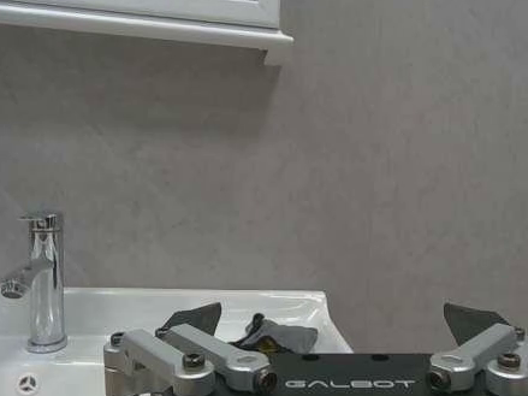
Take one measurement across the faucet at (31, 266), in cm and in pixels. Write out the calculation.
Actual size ~ 18.9 cm
Opposite edges: (30, 213), (34, 352)
Size in pixels = sqrt((34 - 30)**2 + (352 - 213)**2) = 139 px
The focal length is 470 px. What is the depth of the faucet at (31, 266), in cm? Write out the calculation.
Depth = focal length * actual size / size in pixels = 470 * 18.9 / 139 = 63.9 cm
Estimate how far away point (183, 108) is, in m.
0.72
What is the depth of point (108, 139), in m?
0.70
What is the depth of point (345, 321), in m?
0.79
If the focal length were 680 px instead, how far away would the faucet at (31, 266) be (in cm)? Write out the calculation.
Depth = focal length * actual size / size in pixels = 680 * 18.9 / 139 = 92.5 cm
